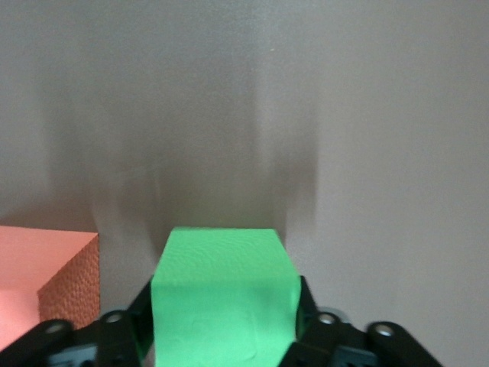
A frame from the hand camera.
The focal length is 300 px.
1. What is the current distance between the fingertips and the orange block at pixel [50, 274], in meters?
About 0.087m from the orange block at pixel [50, 274].
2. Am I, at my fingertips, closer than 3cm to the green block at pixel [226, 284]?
No.
